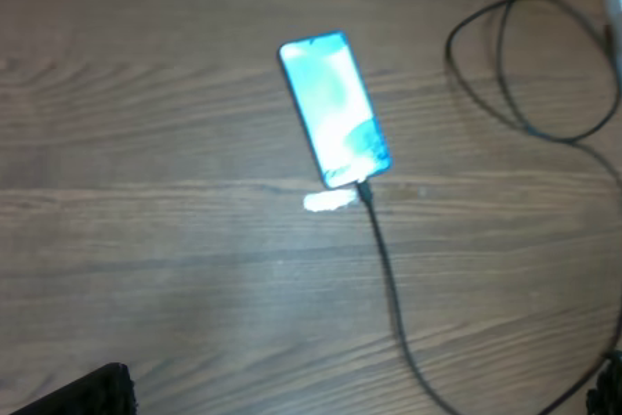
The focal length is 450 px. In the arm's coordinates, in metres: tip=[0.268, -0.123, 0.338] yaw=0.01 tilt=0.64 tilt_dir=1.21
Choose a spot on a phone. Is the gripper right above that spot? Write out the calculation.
Phone: pixel (325, 79)
Going straight down, the gripper lands at: (254, 313)
Gap right in the image ≈ 0.062 m
Gap up in the image ≈ 0.240 m
Image right, in the arm's axes = (cos(yaw), sin(yaw)) = (cos(0.01), sin(0.01)) = (1.000, 0.010)
Image up, in the arm's axes = (-sin(yaw), cos(yaw)) = (-0.010, 1.000)
Move = gap right · image right + gap up · image up = 0.062 · (1.000, 0.010) + 0.240 · (-0.010, 1.000) = (0.060, 0.241) m
Goal = tip + move = (0.268, -0.123) + (0.060, 0.241) = (0.328, 0.118) m
Distance to move = √(0.060² + 0.241²) = 0.248 m
Lined up (within 0.02 m)? 0.248 ≥ 0.02, so no
